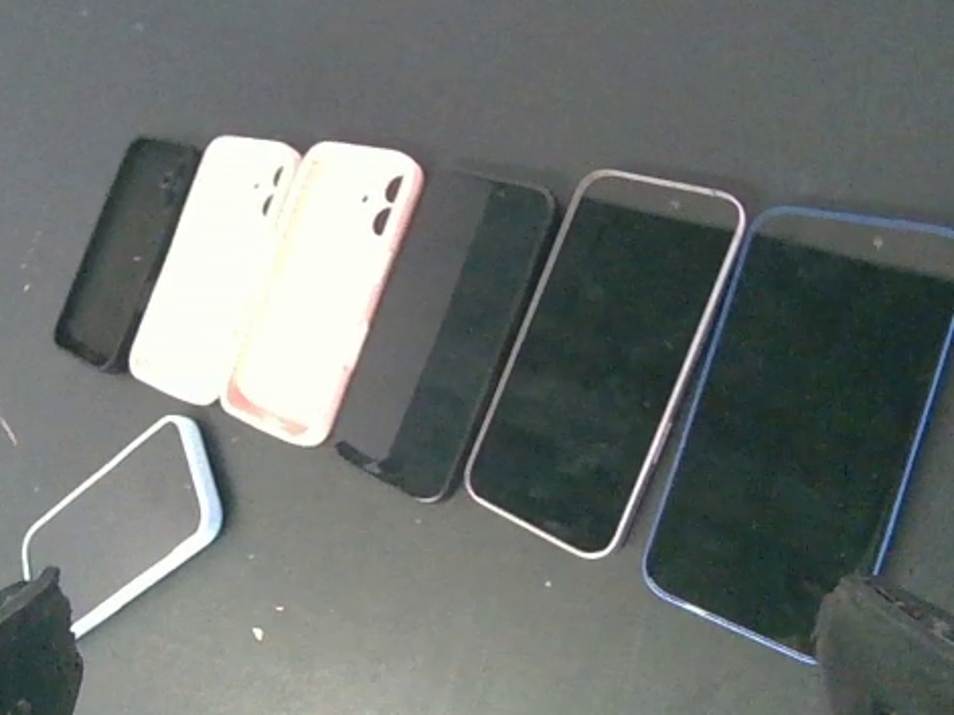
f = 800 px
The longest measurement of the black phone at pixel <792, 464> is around 15.1 centimeters.
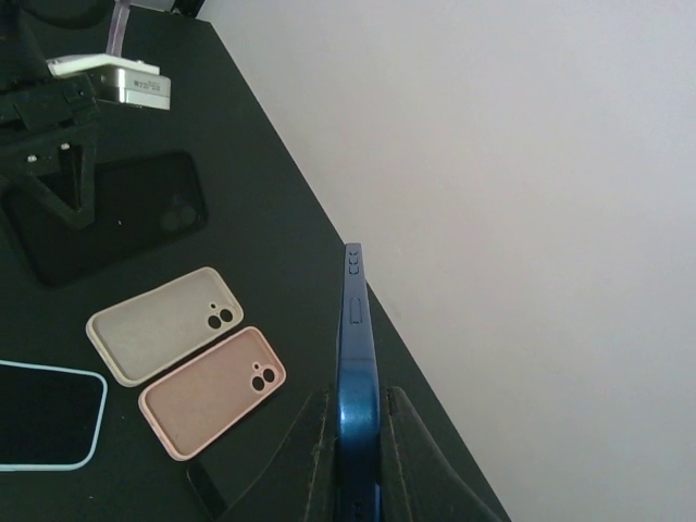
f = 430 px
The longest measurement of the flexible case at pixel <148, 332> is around 15.1 centimeters.
